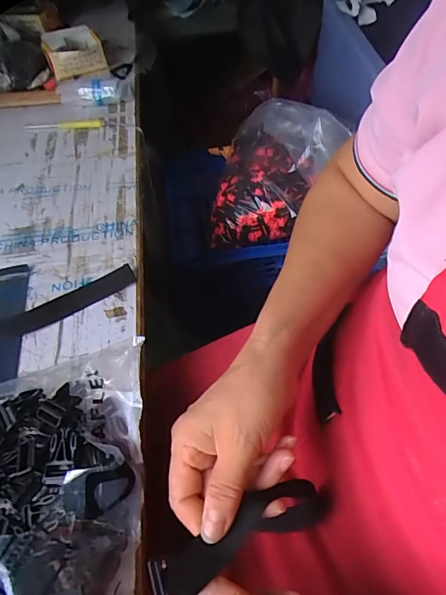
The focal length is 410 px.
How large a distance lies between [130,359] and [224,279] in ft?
1.263

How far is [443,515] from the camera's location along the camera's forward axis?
0.795ft

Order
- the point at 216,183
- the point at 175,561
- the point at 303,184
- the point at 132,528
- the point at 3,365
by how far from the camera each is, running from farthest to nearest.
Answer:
1. the point at 216,183
2. the point at 303,184
3. the point at 3,365
4. the point at 132,528
5. the point at 175,561

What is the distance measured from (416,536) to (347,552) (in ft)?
0.248

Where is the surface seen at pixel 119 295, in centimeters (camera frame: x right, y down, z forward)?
(-11.8, -0.2, 47.4)

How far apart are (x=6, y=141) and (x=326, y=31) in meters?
0.819

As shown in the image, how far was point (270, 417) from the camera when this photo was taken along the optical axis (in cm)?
26.4

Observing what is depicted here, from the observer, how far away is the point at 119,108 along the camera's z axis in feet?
2.239

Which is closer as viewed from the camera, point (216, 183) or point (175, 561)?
point (175, 561)

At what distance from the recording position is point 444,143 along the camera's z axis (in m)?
0.204

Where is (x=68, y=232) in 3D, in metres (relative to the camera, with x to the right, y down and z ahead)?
(-0.200, -0.083, 0.536)

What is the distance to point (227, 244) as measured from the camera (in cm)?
72.8

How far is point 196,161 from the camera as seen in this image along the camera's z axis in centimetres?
87.2

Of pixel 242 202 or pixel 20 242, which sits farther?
pixel 242 202

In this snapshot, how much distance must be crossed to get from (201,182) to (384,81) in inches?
24.87

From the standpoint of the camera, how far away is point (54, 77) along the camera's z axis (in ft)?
2.487

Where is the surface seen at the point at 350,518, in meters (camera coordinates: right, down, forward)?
(0.095, 0.165, 0.308)

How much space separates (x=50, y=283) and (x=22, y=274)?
3.9 centimetres

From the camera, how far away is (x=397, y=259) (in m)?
0.239

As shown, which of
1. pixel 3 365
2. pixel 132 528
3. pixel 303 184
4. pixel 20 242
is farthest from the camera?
pixel 303 184

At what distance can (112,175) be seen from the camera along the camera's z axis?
59.5cm

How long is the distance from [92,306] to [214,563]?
30.5cm

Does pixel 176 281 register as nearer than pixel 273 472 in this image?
No
